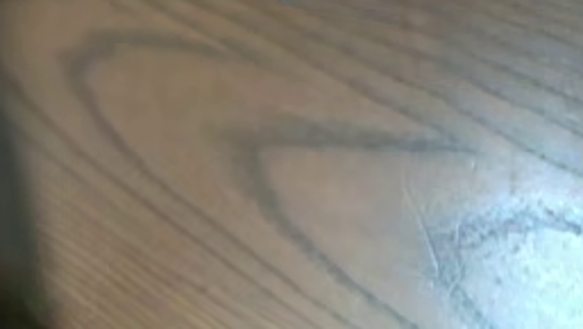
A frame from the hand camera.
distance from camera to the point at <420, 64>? Depth: 10.0 in.
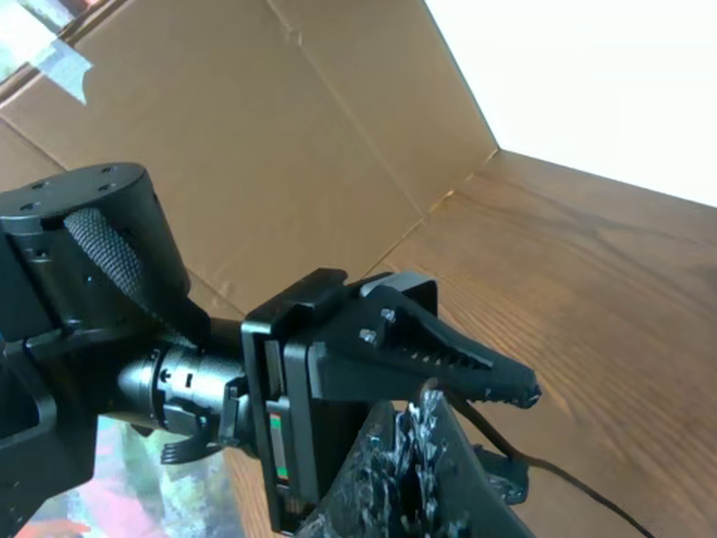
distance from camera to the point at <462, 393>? Depth: 6.5 in.
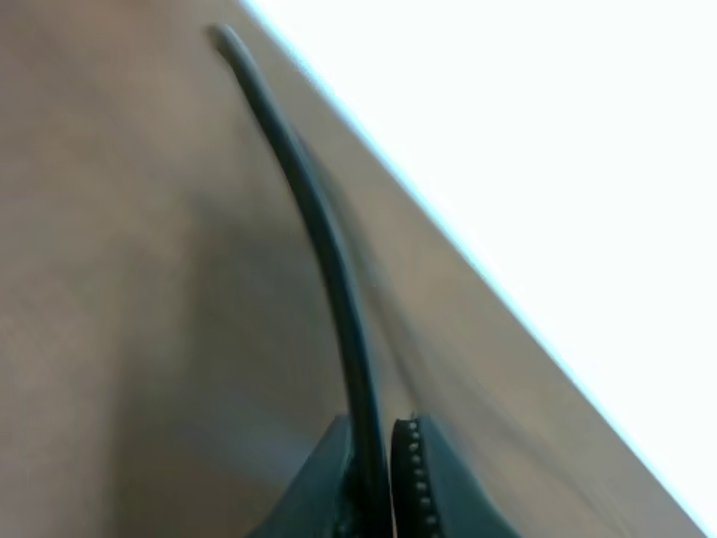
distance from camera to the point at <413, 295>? Depth: 11.9 in.
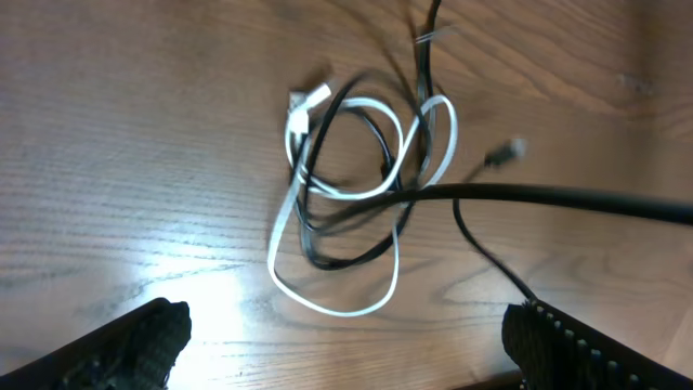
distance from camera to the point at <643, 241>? Depth: 21.6 in.
